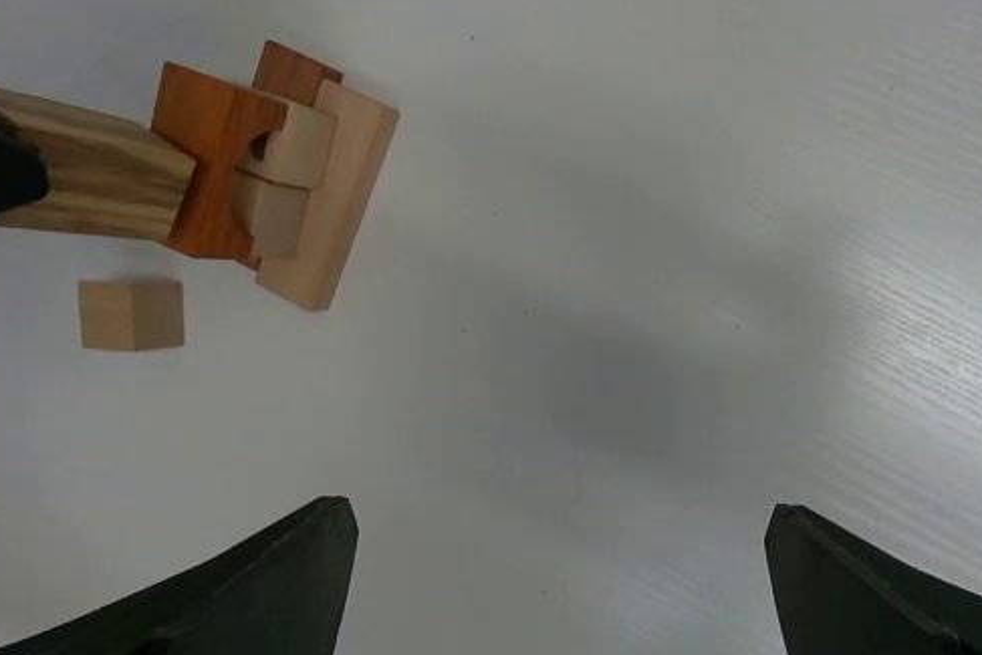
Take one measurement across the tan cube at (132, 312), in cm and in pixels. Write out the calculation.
True span: about 2.9 cm
Opposite edges: (132, 281), (132, 349)
Span in the image = 349 - 281 = 68 px
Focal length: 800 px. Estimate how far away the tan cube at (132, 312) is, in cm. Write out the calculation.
Depth = focal length * true span / span in the image = 800 * 2.9 / 68 = 34.1 cm
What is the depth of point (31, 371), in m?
0.392
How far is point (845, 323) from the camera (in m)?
0.288
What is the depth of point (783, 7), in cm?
27.8
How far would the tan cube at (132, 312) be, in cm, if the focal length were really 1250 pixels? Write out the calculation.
Depth = focal length * true span / span in the image = 1250 * 2.9 / 68 = 53.3 cm
